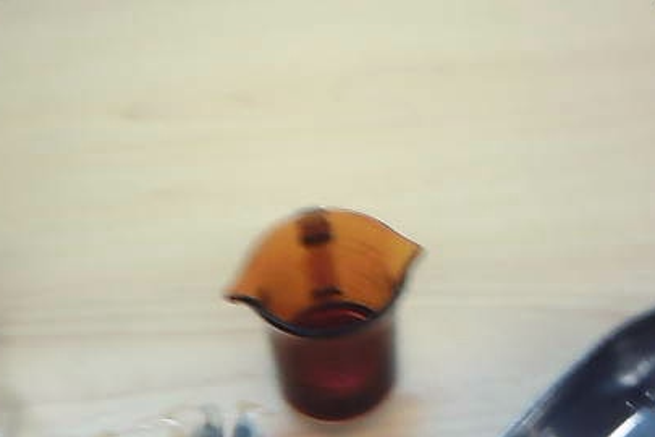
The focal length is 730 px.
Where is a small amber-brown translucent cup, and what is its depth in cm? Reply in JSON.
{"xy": [325, 275], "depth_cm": 29.7}
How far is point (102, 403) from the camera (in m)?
0.298
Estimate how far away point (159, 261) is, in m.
0.356
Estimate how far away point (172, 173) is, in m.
0.405
